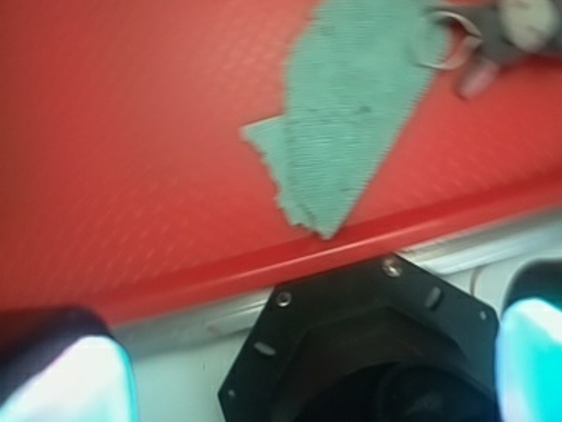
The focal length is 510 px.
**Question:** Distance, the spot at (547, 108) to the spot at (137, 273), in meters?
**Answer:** Around 0.250m

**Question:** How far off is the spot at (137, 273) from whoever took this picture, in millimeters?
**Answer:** Around 291mm

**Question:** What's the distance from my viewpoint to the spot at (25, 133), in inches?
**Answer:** Around 11.5in

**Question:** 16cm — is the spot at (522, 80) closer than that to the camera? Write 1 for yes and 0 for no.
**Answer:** 0

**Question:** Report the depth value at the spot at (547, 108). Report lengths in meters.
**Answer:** Around 0.275m

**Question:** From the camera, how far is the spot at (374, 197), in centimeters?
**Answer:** Around 28.1cm

